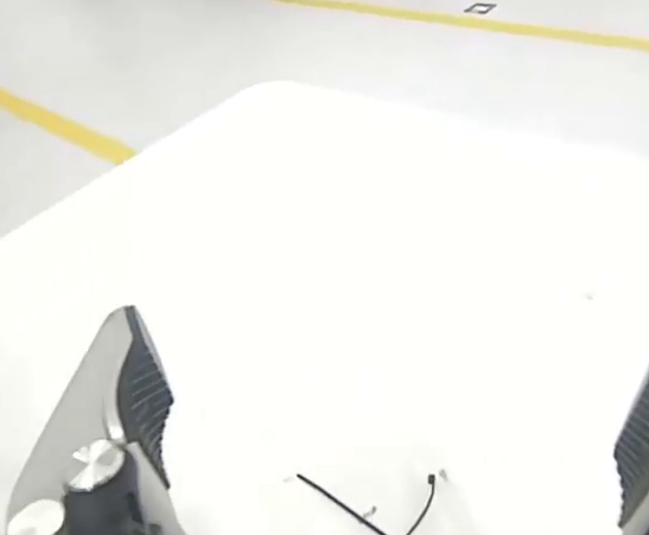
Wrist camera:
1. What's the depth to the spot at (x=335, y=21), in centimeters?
It's 273.8 centimeters away.
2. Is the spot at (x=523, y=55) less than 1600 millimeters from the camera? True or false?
False.
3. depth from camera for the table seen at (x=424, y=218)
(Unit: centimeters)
It's 45.1 centimeters away.
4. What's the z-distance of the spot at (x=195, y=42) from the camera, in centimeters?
Roughly 295.0 centimeters.
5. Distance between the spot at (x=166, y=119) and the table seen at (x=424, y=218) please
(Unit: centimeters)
It's about 210.9 centimeters.
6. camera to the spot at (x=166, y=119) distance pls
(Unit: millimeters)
Depth: 2344 millimeters.
